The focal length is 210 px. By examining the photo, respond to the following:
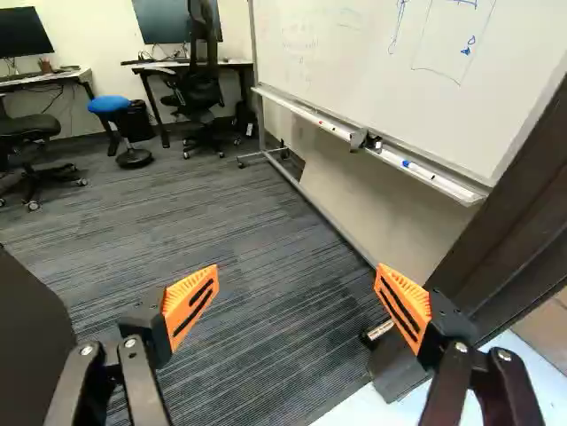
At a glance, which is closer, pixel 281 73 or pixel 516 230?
pixel 516 230

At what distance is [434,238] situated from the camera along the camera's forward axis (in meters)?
0.902

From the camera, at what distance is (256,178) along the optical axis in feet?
6.552

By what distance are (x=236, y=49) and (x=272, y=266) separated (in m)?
2.979

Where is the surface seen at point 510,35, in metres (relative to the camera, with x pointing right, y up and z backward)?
(0.481, 0.410, -0.431)

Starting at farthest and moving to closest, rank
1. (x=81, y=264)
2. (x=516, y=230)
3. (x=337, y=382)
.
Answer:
(x=81, y=264) → (x=337, y=382) → (x=516, y=230)

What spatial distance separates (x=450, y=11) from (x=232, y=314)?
4.296ft

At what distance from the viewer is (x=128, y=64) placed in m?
2.279

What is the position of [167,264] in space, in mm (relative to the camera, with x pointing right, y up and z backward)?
(-725, -249, -1236)

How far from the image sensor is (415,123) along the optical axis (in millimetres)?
691

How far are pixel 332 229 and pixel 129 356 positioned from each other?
143.3 cm

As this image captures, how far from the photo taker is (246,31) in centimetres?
259.4

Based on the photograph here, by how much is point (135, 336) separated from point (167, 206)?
5.942 ft

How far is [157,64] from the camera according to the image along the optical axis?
2230 millimetres

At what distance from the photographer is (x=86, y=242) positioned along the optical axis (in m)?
1.357

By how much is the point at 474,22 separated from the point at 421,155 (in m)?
0.342

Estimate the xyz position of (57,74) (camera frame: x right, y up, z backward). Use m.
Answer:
(-2.203, 1.388, -1.882)

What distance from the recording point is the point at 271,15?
1.294 m

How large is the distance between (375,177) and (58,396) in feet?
3.952

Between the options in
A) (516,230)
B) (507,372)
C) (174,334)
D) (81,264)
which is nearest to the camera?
(507,372)

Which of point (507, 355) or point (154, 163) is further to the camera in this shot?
point (154, 163)

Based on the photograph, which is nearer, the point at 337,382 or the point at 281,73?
the point at 337,382

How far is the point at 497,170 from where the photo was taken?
0.536 metres
